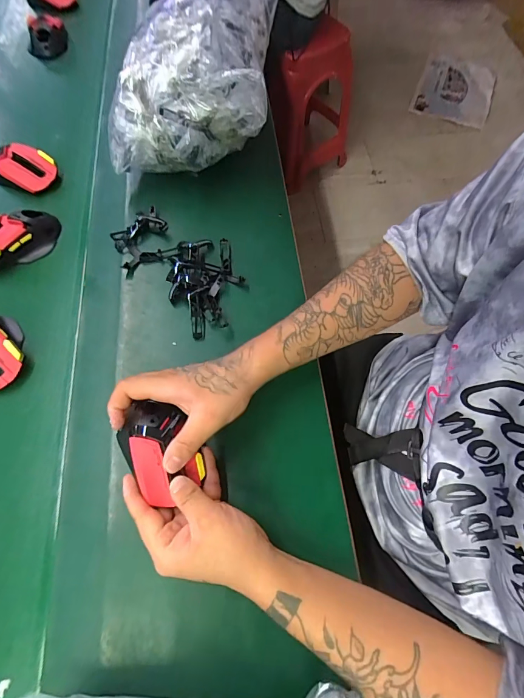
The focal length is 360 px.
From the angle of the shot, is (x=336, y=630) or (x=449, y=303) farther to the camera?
(x=449, y=303)

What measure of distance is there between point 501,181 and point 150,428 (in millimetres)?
377

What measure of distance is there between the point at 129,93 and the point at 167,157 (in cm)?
8.1

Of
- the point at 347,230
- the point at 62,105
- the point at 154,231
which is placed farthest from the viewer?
the point at 347,230

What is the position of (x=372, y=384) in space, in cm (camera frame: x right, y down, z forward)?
(16.6, 5.3, 53.3)

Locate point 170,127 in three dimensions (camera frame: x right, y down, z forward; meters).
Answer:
(-0.117, -0.286, 0.475)

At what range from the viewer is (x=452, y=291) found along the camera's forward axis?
377 mm

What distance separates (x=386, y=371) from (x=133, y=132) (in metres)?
0.478

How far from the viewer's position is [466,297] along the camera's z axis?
0.337 metres

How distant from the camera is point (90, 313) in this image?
0.474 metres

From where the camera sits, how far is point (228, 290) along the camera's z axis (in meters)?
0.501

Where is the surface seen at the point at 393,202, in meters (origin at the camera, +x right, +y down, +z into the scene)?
(0.566, -0.627, 1.534)

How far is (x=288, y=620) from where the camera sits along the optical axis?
0.976 ft

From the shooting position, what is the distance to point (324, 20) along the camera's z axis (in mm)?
1064

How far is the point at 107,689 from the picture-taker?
31.9 centimetres

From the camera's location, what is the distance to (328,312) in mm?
391

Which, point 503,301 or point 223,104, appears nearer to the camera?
point 503,301

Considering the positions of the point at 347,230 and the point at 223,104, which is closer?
the point at 223,104

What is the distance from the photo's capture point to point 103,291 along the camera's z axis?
19.24 inches

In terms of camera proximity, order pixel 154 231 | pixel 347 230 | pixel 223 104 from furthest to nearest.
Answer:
1. pixel 347 230
2. pixel 154 231
3. pixel 223 104

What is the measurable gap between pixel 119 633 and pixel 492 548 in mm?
345

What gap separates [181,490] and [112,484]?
0.334 feet

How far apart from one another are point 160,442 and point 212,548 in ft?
0.351
